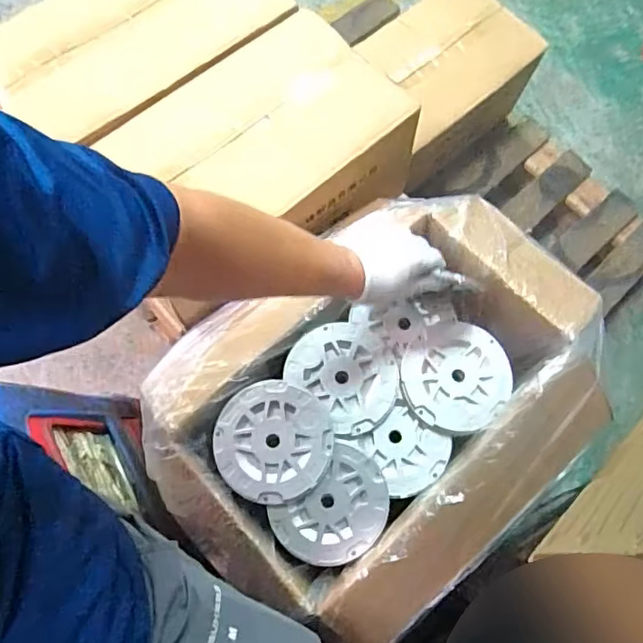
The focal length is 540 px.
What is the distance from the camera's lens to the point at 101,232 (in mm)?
285

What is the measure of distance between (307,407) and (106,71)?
55.0cm

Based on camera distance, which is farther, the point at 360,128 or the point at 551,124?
the point at 551,124

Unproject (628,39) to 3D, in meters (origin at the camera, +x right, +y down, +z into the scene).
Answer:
(0.845, -0.774, 1.480)

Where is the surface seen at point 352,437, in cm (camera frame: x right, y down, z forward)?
(3.7, 13.7, 63.6)

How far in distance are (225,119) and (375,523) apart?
1.837ft

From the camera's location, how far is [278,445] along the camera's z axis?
62.8cm

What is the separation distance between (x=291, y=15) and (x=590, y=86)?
1.028 metres

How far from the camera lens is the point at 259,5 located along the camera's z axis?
0.802m

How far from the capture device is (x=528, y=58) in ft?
3.387

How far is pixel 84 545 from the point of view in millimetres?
407

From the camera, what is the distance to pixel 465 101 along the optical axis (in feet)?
3.386

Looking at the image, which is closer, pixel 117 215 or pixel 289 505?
pixel 117 215

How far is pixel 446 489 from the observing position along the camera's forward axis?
595mm

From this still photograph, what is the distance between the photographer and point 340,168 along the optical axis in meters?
0.731

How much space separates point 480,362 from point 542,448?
0.412ft

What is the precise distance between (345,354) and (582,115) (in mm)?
1199

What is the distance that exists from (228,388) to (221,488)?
115mm

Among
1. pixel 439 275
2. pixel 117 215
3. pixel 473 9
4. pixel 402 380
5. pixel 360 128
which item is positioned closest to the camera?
pixel 117 215

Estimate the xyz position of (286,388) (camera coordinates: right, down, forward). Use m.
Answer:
(-0.042, 0.080, 0.646)

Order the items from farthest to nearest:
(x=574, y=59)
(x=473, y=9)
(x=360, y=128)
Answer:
(x=574, y=59), (x=473, y=9), (x=360, y=128)

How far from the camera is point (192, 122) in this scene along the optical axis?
0.742 m

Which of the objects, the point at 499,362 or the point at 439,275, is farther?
the point at 499,362
